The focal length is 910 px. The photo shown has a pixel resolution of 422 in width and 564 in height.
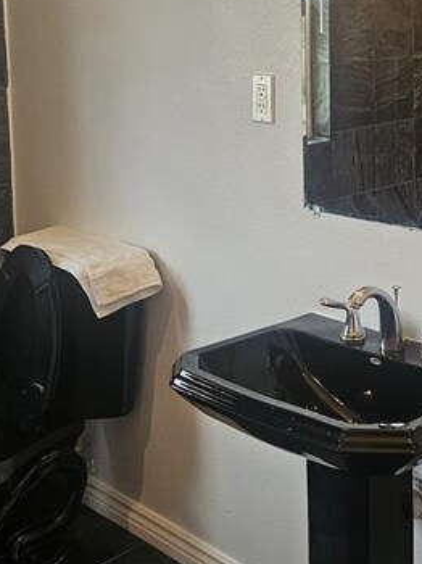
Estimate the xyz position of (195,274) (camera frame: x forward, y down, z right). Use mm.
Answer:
(2419, -24, -39)

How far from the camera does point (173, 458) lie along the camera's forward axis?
2.64 meters

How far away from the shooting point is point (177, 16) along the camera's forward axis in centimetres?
227

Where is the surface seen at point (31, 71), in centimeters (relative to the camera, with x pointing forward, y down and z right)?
(283, -66, -57)

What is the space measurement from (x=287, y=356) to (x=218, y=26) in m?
0.81

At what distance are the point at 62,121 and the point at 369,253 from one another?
3.96 feet

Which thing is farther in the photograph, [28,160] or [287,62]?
[28,160]

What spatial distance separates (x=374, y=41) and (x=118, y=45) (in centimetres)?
88

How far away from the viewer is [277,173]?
2.12m

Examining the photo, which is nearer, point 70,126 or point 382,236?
point 382,236

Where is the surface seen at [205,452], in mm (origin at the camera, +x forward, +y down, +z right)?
(2523, 438, -11)

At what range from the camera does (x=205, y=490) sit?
8.39ft

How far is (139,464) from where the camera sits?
279cm

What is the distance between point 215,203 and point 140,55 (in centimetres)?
47

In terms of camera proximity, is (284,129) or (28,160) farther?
(28,160)

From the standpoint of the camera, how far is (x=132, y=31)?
2415mm

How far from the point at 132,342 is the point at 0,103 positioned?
930 mm

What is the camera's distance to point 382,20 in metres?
1.82

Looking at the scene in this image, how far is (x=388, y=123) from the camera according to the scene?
1.88 metres

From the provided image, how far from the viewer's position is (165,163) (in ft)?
7.97

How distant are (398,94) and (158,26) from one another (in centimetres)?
78
